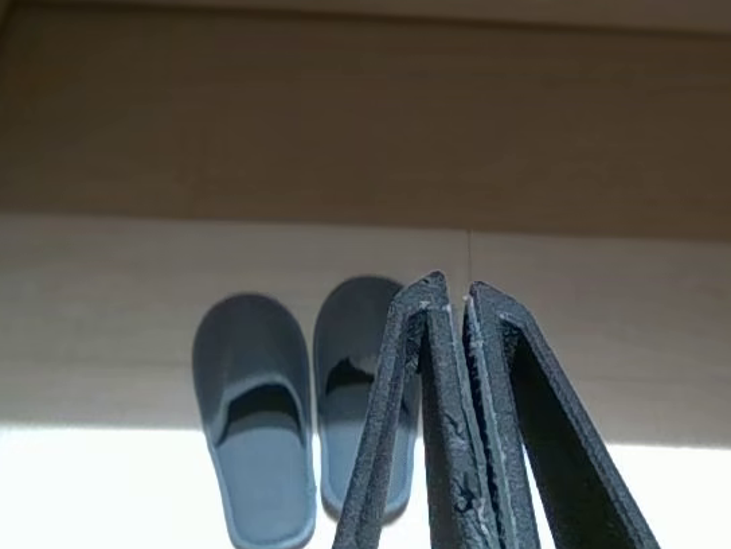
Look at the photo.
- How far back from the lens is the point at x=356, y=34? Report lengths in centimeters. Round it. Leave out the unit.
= 118
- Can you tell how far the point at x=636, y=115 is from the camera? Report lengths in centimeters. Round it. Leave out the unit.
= 109
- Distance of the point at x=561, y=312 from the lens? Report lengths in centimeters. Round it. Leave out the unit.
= 89
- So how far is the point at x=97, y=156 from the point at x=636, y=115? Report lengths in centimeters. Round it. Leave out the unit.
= 66
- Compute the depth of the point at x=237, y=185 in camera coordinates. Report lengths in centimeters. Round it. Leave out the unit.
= 101
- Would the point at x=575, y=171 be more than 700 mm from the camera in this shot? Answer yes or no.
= yes
